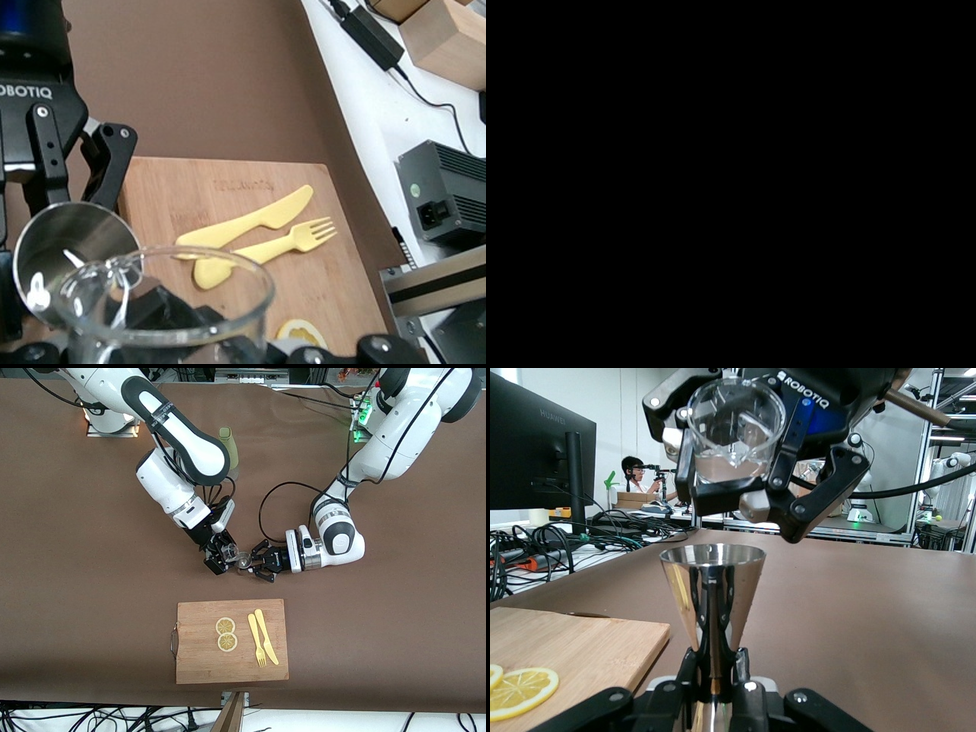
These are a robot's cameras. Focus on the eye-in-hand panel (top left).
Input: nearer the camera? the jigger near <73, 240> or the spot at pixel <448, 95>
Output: The jigger near <73, 240> sits closer.
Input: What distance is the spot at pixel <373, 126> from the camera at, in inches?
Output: Somewhere near 25.2 inches.
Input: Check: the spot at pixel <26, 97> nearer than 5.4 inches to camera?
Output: No.
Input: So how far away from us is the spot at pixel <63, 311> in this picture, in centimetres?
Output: I'd estimate 10.9 centimetres.
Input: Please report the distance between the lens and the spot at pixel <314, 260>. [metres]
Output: That's 0.435 metres.
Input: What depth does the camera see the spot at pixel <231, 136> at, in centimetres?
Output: It's 46.9 centimetres away.
